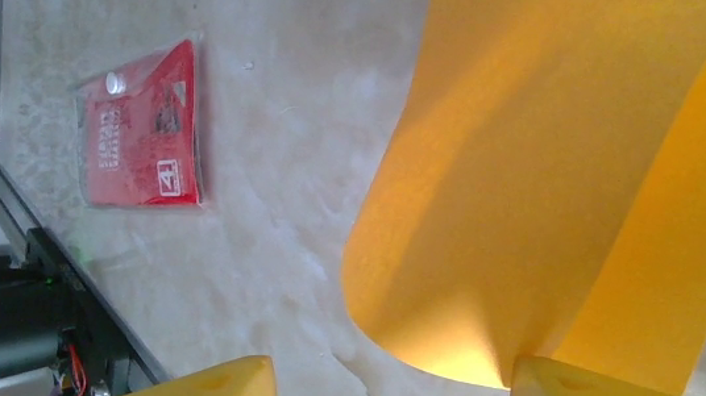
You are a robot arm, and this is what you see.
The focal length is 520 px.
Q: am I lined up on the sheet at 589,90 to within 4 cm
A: Nope.
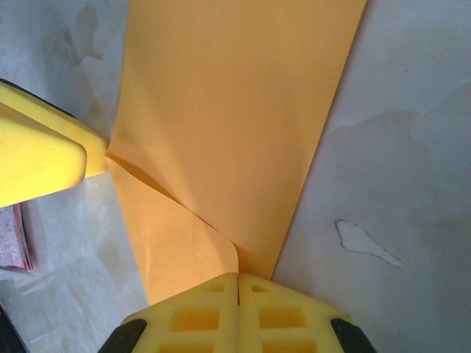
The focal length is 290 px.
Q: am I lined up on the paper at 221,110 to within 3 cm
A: Nope.
